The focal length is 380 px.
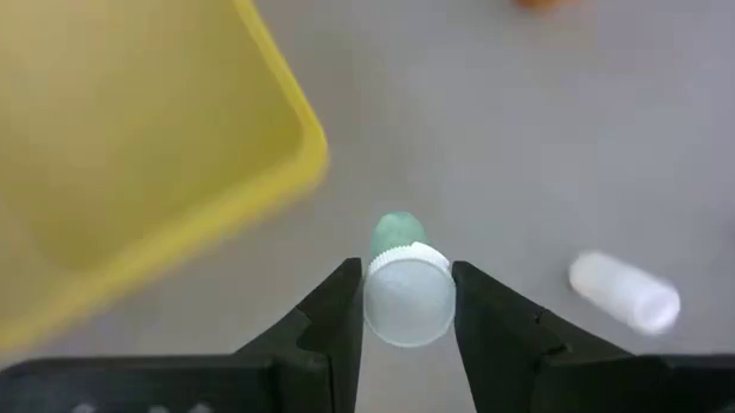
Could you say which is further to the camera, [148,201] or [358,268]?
[148,201]

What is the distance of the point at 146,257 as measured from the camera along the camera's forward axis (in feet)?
0.776

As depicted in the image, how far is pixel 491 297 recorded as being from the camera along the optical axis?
0.080 m

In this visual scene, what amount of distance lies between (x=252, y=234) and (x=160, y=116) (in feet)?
0.283

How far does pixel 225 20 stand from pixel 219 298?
0.168 metres

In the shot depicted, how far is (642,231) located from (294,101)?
0.264 metres

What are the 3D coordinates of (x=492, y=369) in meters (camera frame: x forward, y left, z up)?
(0.077, -0.025, -0.033)

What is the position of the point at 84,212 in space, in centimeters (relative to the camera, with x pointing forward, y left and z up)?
(22.6, 16.7, -0.4)

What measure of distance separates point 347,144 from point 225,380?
0.210m

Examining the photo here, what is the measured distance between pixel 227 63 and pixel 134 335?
0.181 meters

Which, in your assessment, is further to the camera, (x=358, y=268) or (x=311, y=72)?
(x=311, y=72)

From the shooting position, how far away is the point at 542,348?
0.196ft

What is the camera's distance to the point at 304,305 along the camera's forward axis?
0.250 ft

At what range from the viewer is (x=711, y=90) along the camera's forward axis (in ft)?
0.858

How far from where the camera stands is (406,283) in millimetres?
99

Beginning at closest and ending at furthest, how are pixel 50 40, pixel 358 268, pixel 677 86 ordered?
pixel 358 268
pixel 50 40
pixel 677 86

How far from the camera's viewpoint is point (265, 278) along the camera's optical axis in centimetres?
24.9

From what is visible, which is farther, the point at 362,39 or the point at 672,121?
the point at 672,121

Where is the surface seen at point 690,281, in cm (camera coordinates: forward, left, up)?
(29.3, -25.4, -5.9)

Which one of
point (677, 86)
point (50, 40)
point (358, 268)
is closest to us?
point (358, 268)

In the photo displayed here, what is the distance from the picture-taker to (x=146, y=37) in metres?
0.212

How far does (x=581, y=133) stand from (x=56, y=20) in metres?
0.318

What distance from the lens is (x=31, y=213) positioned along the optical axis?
0.221m
